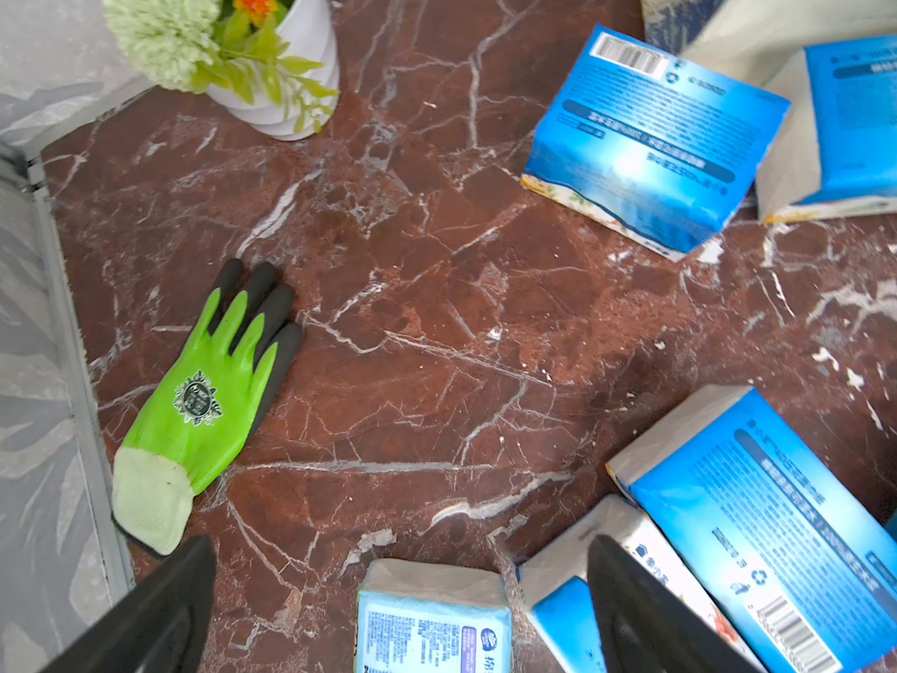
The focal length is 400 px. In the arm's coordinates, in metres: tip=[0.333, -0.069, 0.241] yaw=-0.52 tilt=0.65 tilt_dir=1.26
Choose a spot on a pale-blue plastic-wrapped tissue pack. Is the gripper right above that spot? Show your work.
Pale-blue plastic-wrapped tissue pack: at (436, 621)
Spot straight below the gripper: (450, 450)
Error right in the picture ≈ -0.008 m
Error up in the picture ≈ -0.093 m
Picture right, in the arm's axes = (cos(yaw), sin(yaw)) = (cos(-0.52), sin(-0.52)) = (0.868, -0.497)
Picture up, in the arm's axes = (-sin(yaw), cos(yaw)) = (0.497, 0.868)
Move = error right × picture right + error up × picture up = -0.008 × (0.868, -0.497) + (-0.093) × (0.497, 0.868) = (-0.053, -0.077) m
Goal = tip + move = (0.333, -0.069) + (-0.053, -0.077) = (0.280, -0.146) m
Length of the move = √((-0.053)² + (-0.077)²) = 0.093 m
Lined up (within 0.02 m)? 0.093 ≥ 0.02, so no
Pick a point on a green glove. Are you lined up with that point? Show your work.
Green glove: at (212, 398)
Spot straight below the gripper: (450, 450)
Error right in the picture ≈ -0.199 m
Error up in the picture ≈ 0.040 m
Picture right, in the arm's axes = (cos(yaw), sin(yaw)) = (cos(-0.52), sin(-0.52)) = (0.868, -0.497)
Picture up, in the arm's axes = (-sin(yaw), cos(yaw)) = (0.497, 0.868)
Move = error right × picture right + error up × picture up = -0.199 × (0.868, -0.497) + 0.040 × (0.497, 0.868) = (-0.153, 0.134) m
Goal = tip + move = (0.333, -0.069) + (-0.153, 0.134) = (0.180, 0.065) m
Length of the move = √((-0.153)² + 0.134²) = 0.203 m
Lined up (within 0.02 m)? 0.203 ≥ 0.02, so no
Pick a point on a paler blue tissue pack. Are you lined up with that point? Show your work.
Paler blue tissue pack: at (814, 582)
Spot straight below the gripper: (450, 450)
Error right in the picture ≈ 0.195 m
Error up in the picture ≈ -0.054 m
Picture right, in the arm's axes = (cos(yaw), sin(yaw)) = (cos(-0.52), sin(-0.52)) = (0.868, -0.497)
Picture up, in the arm's axes = (-sin(yaw), cos(yaw)) = (0.497, 0.868)
Move = error right × picture right + error up × picture up = 0.195 × (0.868, -0.497) + (-0.054) × (0.497, 0.868) = (0.142, -0.144) m
Goal = tip + move = (0.333, -0.069) + (0.142, -0.144) = (0.475, -0.213) m
Length of the move = √(0.142² + (-0.144)²) = 0.202 m
Lined up (within 0.02 m)? 0.202 ≥ 0.02, so no
